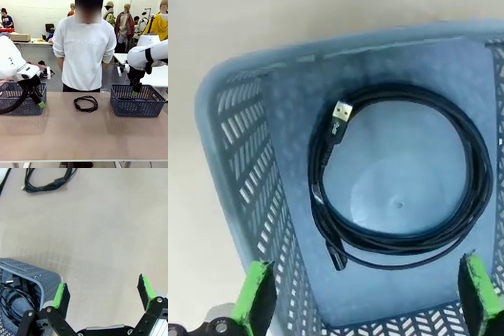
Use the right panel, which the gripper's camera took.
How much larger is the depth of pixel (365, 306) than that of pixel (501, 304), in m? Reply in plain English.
Estimated 0.265 meters.
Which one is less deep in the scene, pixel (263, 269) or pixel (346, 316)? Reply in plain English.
The nearer one is pixel (263, 269).
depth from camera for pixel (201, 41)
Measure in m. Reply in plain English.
Approximately 0.256 meters.
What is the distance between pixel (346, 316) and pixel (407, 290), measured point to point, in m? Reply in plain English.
approx 0.074 meters
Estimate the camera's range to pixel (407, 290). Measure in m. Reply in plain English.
It's about 0.353 meters away.
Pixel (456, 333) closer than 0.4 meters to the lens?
Yes
